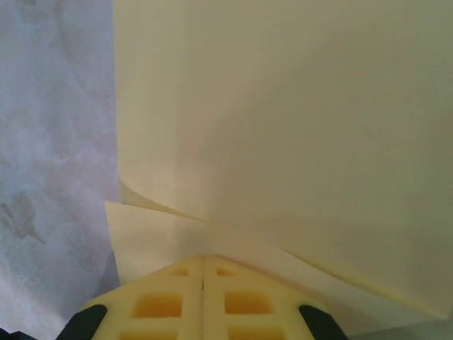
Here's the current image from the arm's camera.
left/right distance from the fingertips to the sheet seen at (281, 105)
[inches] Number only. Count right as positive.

+0.7

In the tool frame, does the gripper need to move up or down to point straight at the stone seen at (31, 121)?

up

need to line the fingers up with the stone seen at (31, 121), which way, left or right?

left

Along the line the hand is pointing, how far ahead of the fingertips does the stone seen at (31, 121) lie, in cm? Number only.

6.0

